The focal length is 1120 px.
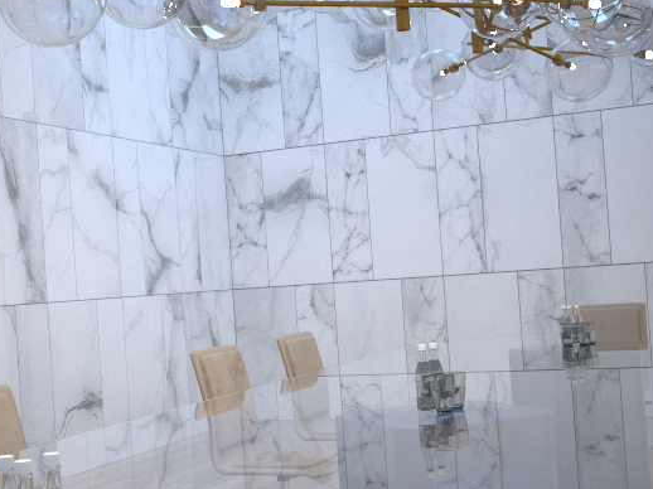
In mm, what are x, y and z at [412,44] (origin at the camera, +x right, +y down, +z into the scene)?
(737, -1725, 9806)

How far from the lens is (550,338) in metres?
6.93

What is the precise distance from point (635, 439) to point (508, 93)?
6.95m

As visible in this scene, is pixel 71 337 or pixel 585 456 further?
pixel 71 337

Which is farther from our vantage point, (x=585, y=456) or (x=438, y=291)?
(x=438, y=291)

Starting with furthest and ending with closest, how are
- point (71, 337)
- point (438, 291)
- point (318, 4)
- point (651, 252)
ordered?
1. point (438, 291)
2. point (651, 252)
3. point (71, 337)
4. point (318, 4)

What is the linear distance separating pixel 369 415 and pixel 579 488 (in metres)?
1.41

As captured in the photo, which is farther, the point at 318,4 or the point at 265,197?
the point at 265,197

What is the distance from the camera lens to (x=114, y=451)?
10.1ft

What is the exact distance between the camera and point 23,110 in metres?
7.49

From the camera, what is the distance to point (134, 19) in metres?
3.00

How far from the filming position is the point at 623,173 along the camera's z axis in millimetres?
9194

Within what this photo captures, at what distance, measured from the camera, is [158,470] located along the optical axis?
2.72 metres

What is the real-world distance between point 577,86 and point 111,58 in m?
4.74

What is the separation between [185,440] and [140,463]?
0.39 meters

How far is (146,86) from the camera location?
360 inches

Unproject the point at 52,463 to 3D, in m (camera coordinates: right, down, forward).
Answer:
(-0.40, 0.32, 1.59)

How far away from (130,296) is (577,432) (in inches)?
240

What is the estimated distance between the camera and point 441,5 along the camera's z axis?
360 centimetres

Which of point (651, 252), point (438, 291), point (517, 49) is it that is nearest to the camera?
point (517, 49)

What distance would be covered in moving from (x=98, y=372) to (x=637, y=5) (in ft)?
18.9

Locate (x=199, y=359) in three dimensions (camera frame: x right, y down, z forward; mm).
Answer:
(-577, 525, 5053)

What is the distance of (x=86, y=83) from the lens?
8277 millimetres
